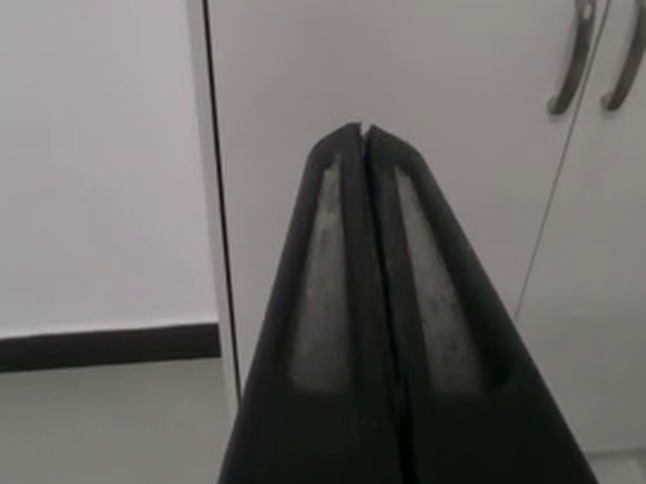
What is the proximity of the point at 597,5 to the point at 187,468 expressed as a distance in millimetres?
745

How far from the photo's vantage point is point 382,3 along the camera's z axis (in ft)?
1.410

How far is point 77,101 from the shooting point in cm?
76.9

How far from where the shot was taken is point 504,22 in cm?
45.5

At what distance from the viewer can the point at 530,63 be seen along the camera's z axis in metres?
0.479

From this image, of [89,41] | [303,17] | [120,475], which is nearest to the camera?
[303,17]

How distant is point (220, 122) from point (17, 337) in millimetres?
665

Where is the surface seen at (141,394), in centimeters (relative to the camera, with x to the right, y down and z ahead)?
(-23.9, 19.8, 103.6)

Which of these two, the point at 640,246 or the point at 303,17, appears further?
the point at 640,246

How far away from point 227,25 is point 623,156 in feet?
0.981

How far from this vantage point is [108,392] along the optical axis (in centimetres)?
103.6

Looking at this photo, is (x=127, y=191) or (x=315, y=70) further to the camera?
(x=127, y=191)

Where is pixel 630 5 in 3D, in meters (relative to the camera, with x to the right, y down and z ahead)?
(0.182, -0.141, 0.461)

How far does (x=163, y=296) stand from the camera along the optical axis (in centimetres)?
99.9

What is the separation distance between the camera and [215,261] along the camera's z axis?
0.550m

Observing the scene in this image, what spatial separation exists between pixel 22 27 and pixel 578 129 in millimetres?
498

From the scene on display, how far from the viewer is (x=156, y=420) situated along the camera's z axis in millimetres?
1014
